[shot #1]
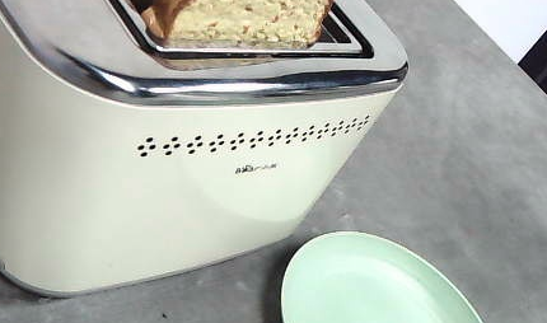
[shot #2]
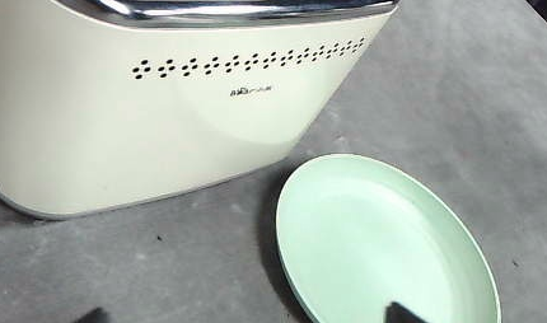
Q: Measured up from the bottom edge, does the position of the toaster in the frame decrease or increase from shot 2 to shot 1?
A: decrease
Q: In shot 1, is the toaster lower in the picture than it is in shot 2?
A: yes
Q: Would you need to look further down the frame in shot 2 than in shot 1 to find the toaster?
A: no
